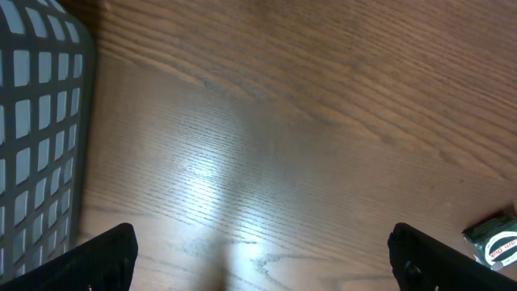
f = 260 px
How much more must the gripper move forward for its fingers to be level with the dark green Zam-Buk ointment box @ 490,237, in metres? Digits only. 0.184
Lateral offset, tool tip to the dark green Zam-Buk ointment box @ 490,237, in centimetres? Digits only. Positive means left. -30.4
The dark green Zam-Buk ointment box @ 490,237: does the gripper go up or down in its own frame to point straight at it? down
